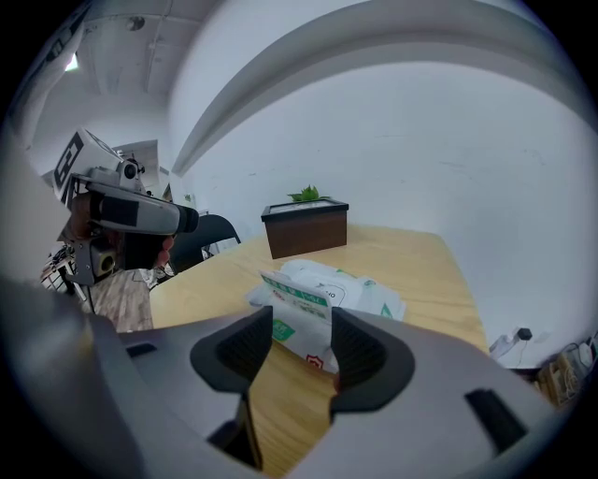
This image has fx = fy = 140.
> Depth of the spot at (x=257, y=149) from the viewer (inches)?
27.3
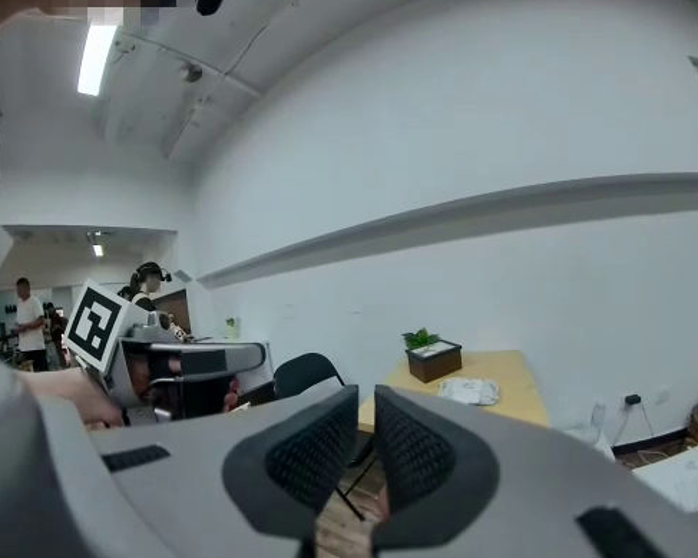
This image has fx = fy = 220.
> Depth of the spot at (x=231, y=280) from the viewer (inches)?
88.0
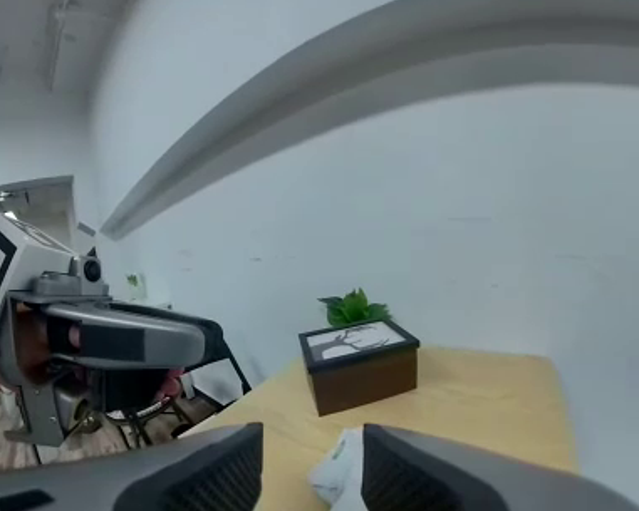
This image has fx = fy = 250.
> Depth of the spot at (x=505, y=349) from the viewer (inches)?
19.3
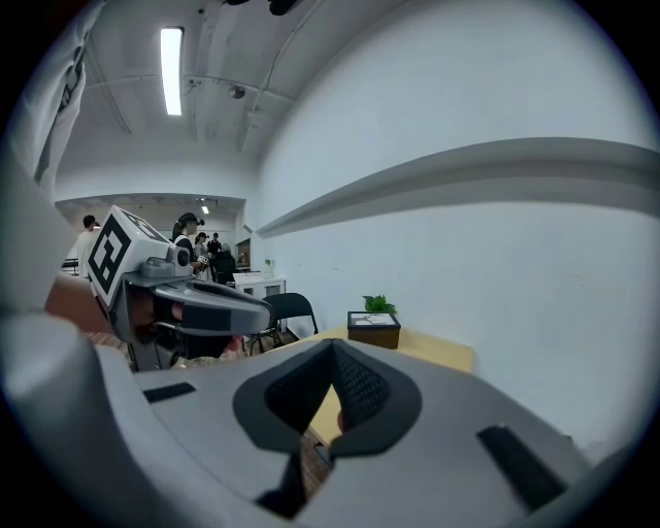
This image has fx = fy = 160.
> Depth of the spot at (x=391, y=213) from the viewer (inches)?
30.7
